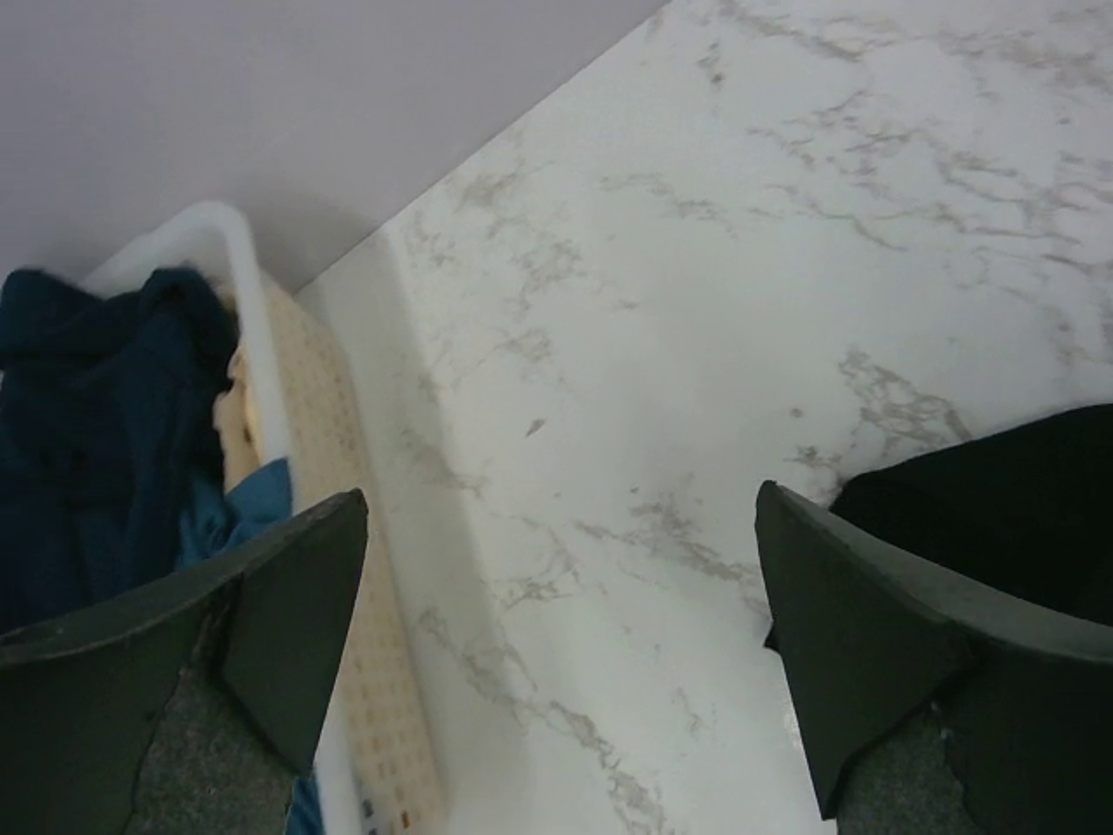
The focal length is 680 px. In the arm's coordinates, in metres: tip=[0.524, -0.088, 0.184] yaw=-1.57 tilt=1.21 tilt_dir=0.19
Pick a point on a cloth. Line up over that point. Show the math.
Cloth: pixel (113, 381)
Going straight down, the gripper lands at: (731, 562)
Offset right in the picture: about -0.243 m
Offset up in the picture: about 0.079 m
Picture right, in the arm's axes = (cos(yaw), sin(yaw)) = (cos(-1.57), sin(-1.57)) = (0.001, -1.000)
Picture up, in the arm's axes = (-sin(yaw), cos(yaw)) = (1.000, 0.001)
Move = offset right * picture right + offset up * picture up = -0.243 * (0.001, -1.000) + 0.079 * (1.000, 0.001) = (0.079, 0.243) m
Target = tip + move = (0.524, -0.088) + (0.079, 0.243) = (0.603, 0.155) m
Distance to move = sqrt(0.079^2 + 0.243^2) = 0.256 m
Lined up before the move (within 0.02 m)? 0.256 >= 0.02, so no
